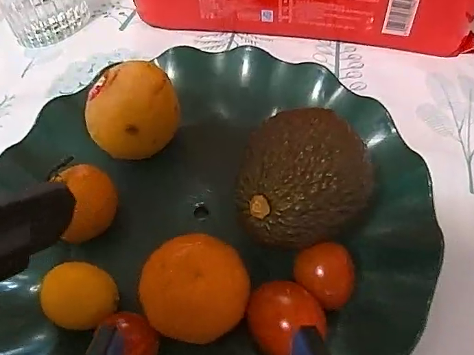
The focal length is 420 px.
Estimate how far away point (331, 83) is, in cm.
23.7
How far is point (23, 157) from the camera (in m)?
0.23
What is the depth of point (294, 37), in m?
0.30
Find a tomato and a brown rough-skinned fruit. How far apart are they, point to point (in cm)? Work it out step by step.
Tomato: at (280, 306), depth ≈ 16.3 cm
Brown rough-skinned fruit: at (306, 170), depth ≈ 16.1 cm
Gap across the image ≈ 5.5 cm
Depth gap = 16.3 - 16.1 = 0.2 cm
Straight-line distance = √(gap across the image² + depth gap²) = √(5.5² + 0.2²) = 5.5 cm
